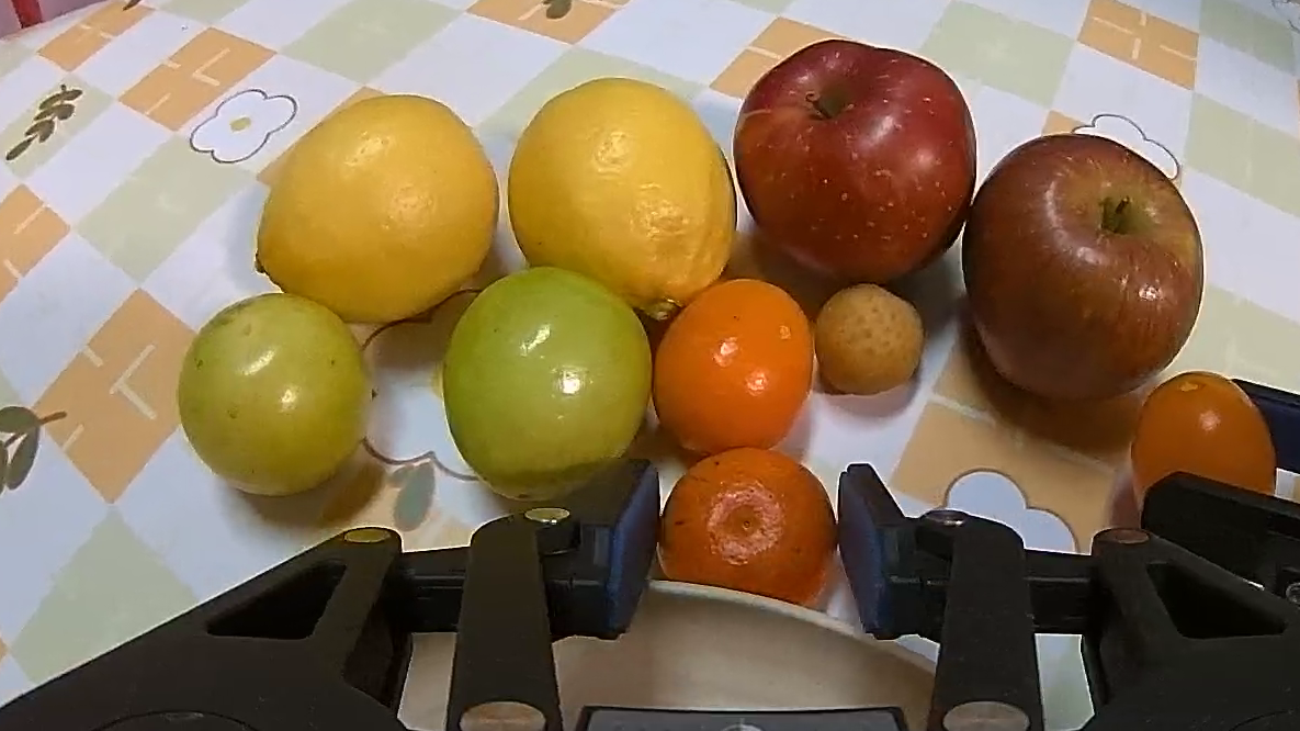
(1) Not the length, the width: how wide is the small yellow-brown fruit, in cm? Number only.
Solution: 2.6
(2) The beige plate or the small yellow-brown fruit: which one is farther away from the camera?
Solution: small yellow-brown fruit
